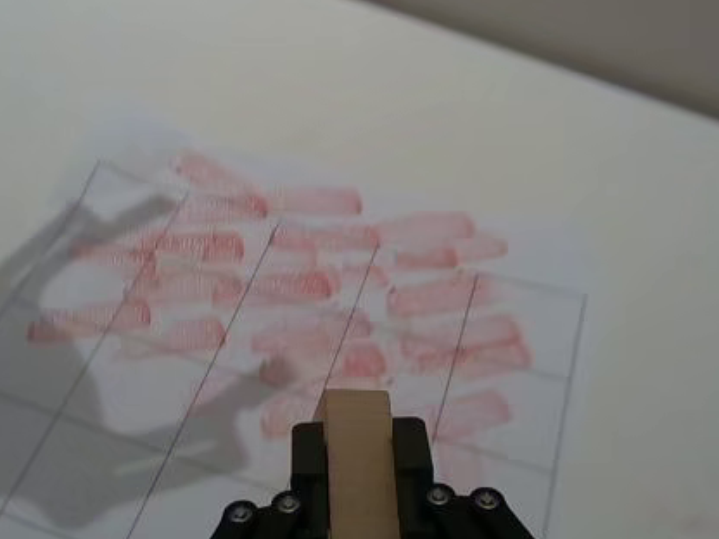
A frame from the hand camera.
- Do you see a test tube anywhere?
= No.
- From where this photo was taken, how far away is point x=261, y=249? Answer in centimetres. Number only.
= 27.4
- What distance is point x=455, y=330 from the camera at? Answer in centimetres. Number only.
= 25.7
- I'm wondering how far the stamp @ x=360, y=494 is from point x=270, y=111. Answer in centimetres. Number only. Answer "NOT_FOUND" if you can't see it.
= 20.2
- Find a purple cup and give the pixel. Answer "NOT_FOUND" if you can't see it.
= NOT_FOUND
